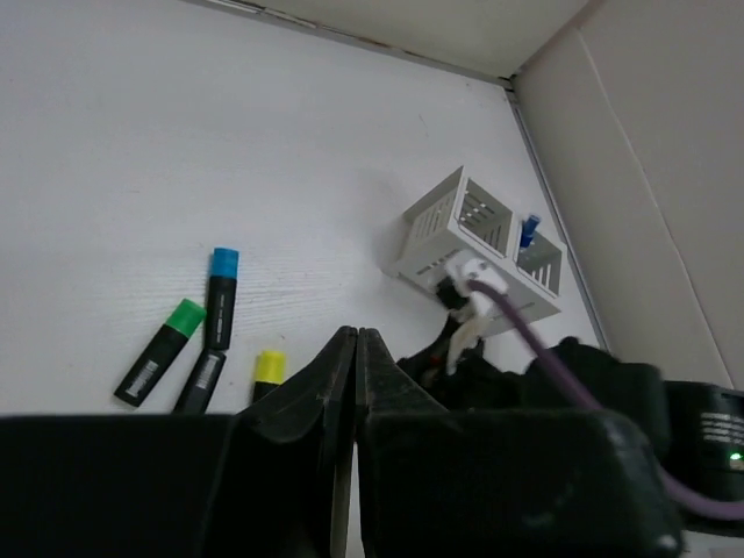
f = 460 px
forward distance from fingertips along the gripper's pointing direction to the yellow-capped marker located at (272,360): 14.6 cm
the yellow-capped marker located at (272,360) offset from gripper (L/R): left by 9.6 cm
